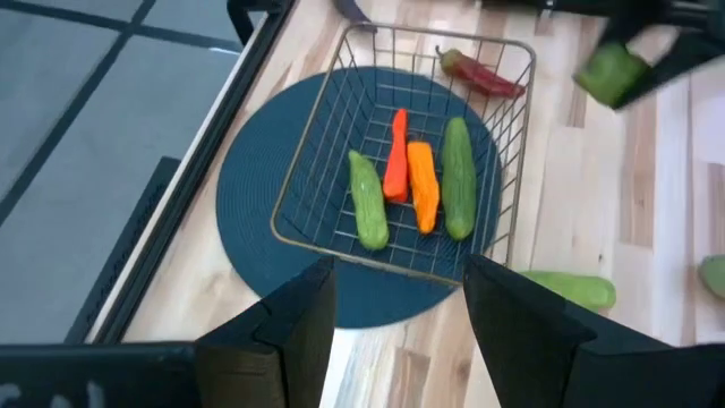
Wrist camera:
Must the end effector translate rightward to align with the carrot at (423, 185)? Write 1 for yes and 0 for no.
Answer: 1
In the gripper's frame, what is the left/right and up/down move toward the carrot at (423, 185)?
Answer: 5.9 cm to the right; 7.3 cm down.
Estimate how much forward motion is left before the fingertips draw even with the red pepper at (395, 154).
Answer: About 37.0 cm.
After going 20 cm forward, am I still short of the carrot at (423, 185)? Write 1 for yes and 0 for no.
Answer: 1
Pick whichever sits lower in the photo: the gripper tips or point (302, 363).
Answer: Point (302, 363).
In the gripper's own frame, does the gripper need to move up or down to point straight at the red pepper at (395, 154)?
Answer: Down.
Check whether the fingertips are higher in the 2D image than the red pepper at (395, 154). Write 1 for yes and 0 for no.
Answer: 0.
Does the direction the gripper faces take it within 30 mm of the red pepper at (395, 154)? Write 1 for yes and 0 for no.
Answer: 0
